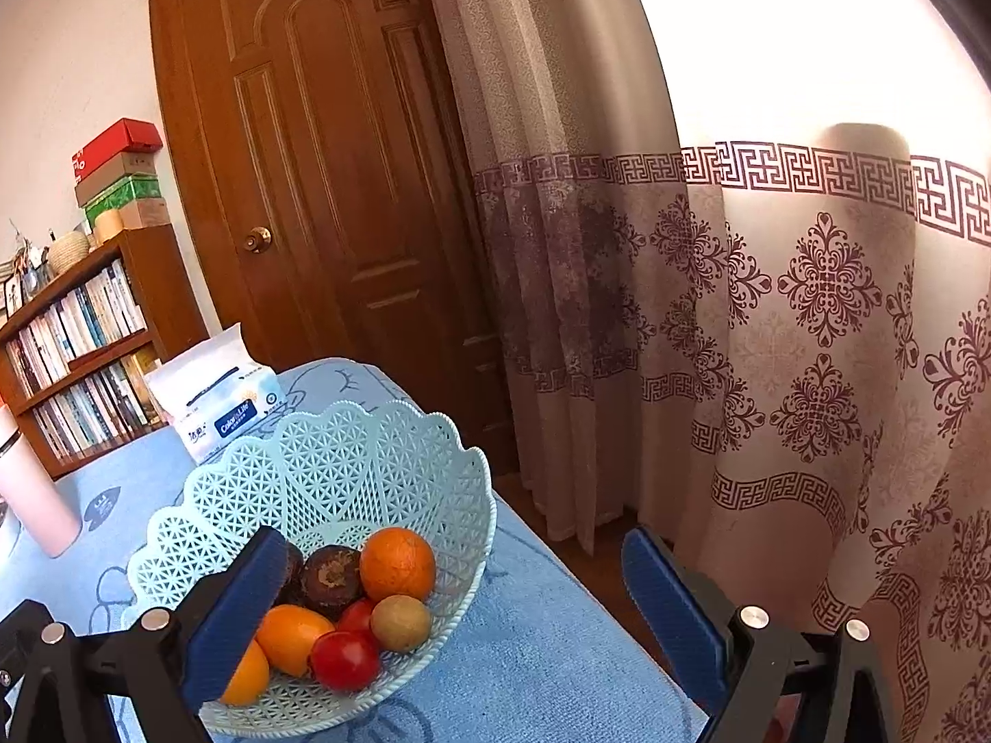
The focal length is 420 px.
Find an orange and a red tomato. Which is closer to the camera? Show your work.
Orange: pixel (396, 558), depth ~ 17.8 cm
Red tomato: pixel (343, 657), depth ~ 14.2 cm
Compare the depths: 14.2 < 17.8
Closer to the camera: red tomato
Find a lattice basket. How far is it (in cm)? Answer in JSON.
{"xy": [339, 475], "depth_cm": 27.8}
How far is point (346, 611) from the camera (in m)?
0.177
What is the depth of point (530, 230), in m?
0.689
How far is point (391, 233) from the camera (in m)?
1.035
